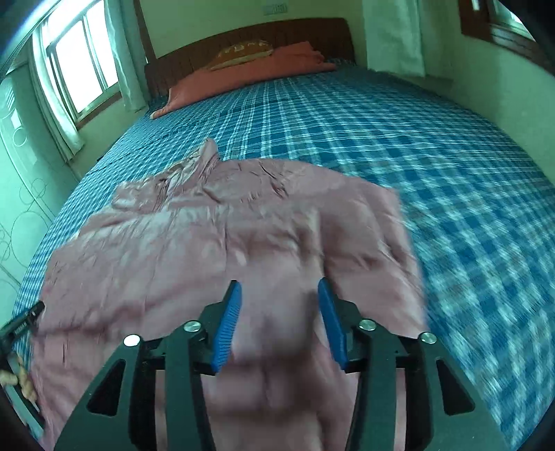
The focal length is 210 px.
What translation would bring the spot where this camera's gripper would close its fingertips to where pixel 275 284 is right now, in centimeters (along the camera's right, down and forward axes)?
(-0.5, -0.1, 1.4)

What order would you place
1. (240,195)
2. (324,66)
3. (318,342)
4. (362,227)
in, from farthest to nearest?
(324,66)
(240,195)
(362,227)
(318,342)

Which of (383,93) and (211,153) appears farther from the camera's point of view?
(383,93)

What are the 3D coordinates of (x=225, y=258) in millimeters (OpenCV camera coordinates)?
(-45, 20, 170)

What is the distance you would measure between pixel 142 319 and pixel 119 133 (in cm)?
188.0

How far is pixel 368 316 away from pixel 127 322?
19.2 centimetres

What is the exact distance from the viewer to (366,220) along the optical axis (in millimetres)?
166

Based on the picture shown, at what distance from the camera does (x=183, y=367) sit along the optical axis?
0.054 metres

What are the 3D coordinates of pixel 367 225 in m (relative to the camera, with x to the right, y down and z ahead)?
(0.071, -0.007, 0.163)

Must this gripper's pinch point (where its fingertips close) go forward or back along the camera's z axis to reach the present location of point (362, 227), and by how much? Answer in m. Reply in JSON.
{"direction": "forward", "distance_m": 0.034}

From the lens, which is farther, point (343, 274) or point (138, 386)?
point (343, 274)

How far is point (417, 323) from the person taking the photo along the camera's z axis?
0.111 metres

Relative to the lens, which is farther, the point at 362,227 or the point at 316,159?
the point at 316,159

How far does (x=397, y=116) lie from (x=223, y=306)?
1.514 ft

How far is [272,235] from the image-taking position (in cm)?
17.4

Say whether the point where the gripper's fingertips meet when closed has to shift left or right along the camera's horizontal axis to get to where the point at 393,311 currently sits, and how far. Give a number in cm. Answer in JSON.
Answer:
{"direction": "right", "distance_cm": 7.2}

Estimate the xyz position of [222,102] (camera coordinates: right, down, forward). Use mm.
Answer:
(-215, -488, 658)

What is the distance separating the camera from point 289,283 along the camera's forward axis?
0.142 m

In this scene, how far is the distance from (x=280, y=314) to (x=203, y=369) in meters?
0.071

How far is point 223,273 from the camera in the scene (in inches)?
6.28

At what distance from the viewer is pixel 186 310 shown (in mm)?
141

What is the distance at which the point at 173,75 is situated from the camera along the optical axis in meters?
0.947

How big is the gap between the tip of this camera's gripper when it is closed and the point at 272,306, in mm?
13

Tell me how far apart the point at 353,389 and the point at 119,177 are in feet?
2.036

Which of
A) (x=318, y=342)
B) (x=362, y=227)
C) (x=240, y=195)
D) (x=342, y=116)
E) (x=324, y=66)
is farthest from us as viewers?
(x=324, y=66)

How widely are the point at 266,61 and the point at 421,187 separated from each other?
3.320 feet

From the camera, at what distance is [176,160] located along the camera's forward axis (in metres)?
0.376
